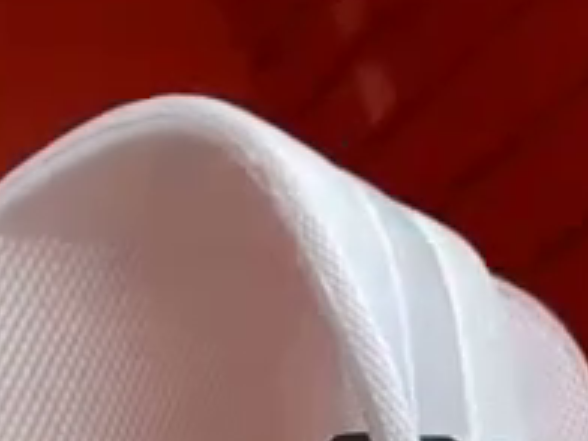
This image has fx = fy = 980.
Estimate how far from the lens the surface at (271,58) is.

355 mm

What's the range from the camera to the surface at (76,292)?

154 mm

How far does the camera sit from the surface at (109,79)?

332 mm

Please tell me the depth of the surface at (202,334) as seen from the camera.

150 mm

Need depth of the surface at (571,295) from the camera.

240 mm

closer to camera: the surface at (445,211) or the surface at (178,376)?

the surface at (178,376)

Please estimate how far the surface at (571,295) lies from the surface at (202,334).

122 mm

